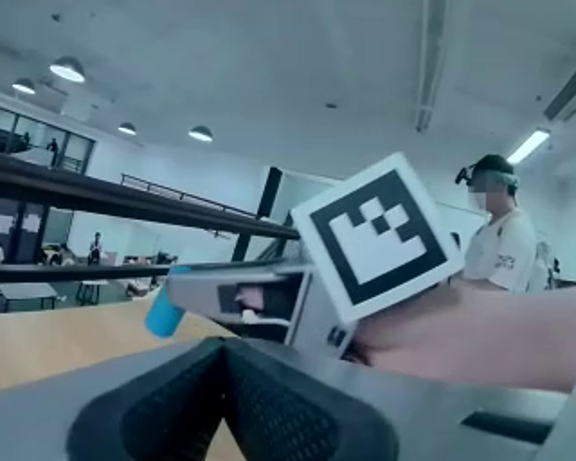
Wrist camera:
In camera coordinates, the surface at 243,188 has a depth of 628 centimetres.
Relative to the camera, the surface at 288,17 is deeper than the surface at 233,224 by 181 centimetres.
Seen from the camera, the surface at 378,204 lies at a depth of 14 centimetres.
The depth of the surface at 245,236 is 129 centimetres.
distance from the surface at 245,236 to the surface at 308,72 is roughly 387 centimetres
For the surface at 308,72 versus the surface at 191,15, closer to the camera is the surface at 191,15.
